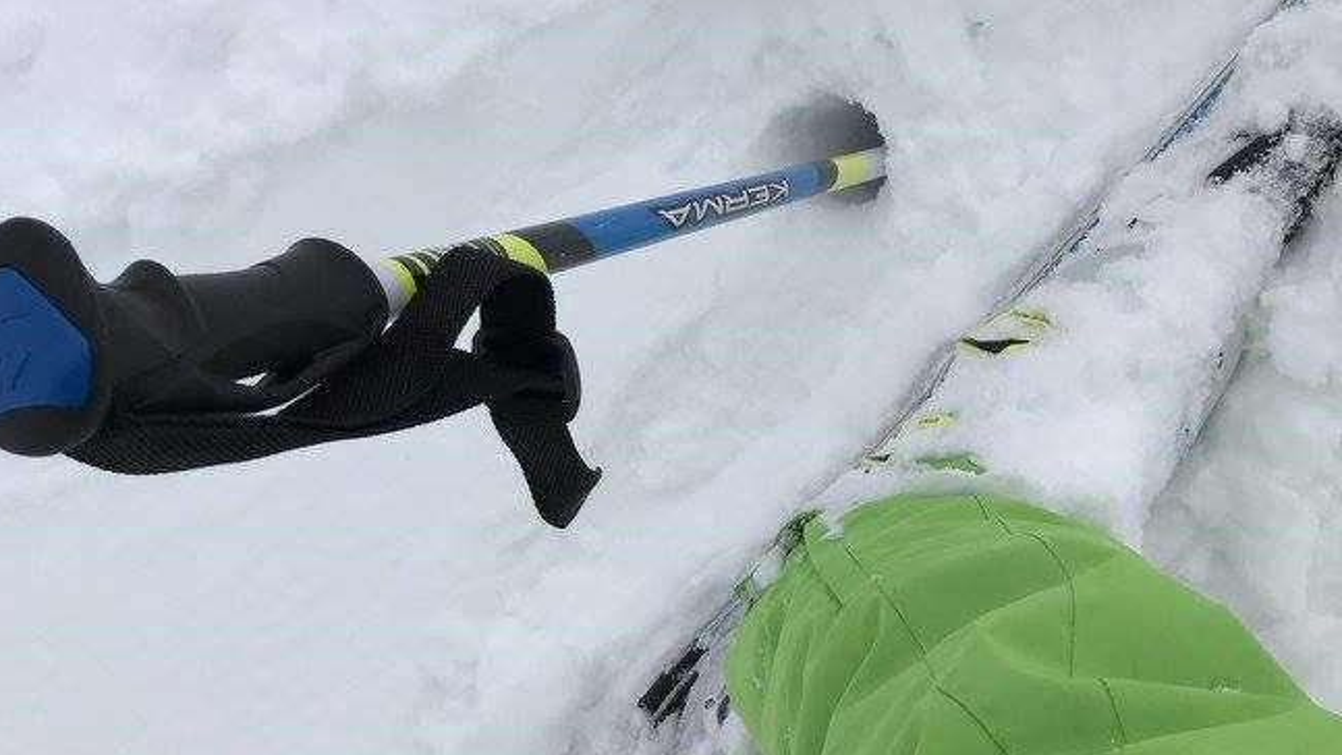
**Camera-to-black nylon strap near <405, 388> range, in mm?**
401 millimetres

